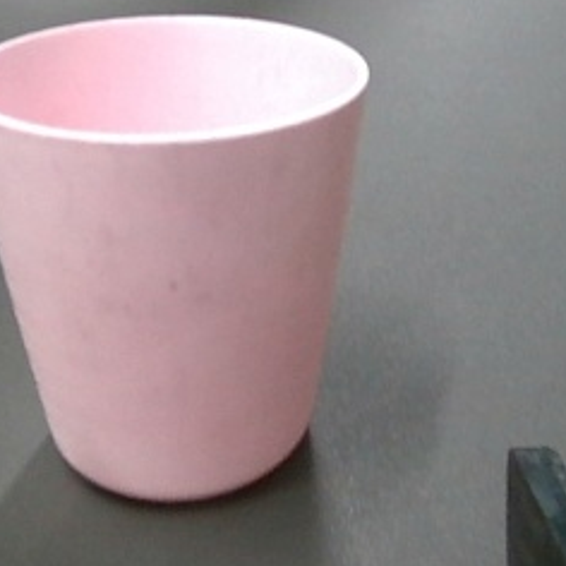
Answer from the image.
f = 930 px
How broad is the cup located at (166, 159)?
2.4 inches.
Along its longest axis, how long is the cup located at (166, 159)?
4.0 inches.
